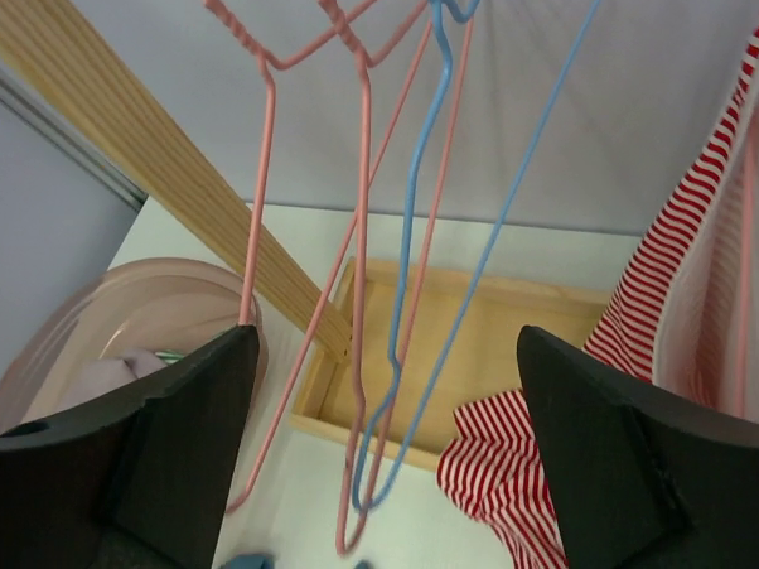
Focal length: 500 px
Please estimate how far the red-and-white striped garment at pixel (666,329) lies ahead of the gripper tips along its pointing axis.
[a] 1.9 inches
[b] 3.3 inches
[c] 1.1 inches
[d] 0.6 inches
[b]
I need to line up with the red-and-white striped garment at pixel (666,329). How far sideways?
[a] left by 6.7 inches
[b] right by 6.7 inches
[b]
